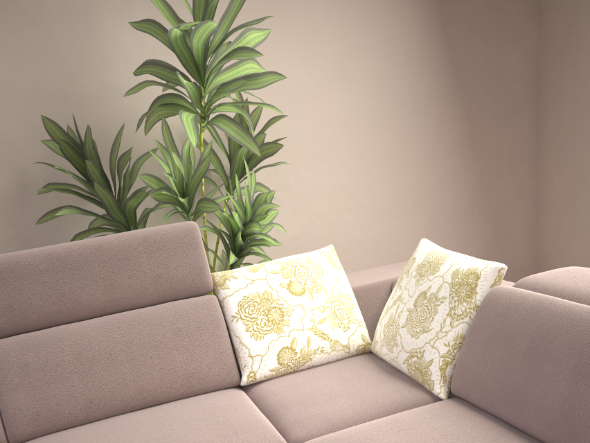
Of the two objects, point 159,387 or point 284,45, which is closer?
point 159,387

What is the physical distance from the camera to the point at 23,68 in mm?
2941

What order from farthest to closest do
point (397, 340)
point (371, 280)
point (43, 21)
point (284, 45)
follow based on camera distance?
1. point (284, 45)
2. point (43, 21)
3. point (371, 280)
4. point (397, 340)

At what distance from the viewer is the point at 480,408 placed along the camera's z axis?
67.1 inches

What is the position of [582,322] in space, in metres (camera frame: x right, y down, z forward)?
(0.69, 0.23, 1.48)

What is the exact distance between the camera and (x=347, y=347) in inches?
88.6

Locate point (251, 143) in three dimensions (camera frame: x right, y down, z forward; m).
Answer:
(-0.16, -0.28, 2.48)

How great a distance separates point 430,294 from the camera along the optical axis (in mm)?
2010

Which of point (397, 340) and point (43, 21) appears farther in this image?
point (43, 21)

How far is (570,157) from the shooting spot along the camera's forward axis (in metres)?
3.61

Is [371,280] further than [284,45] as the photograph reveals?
No

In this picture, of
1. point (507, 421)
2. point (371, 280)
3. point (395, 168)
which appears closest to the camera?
point (507, 421)

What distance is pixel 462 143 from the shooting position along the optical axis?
369cm

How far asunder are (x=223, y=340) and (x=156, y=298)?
0.28 metres

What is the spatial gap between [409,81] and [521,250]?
3.98 ft

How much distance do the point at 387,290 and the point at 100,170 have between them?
124 cm

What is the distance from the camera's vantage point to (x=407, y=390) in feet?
6.25

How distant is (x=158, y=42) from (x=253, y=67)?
599 mm

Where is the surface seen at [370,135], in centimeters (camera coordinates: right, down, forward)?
(40, -43, 350)

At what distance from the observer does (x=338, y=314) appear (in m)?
2.28

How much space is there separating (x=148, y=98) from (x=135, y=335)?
1.35 m

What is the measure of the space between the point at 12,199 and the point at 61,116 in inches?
16.8

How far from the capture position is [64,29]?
9.80ft
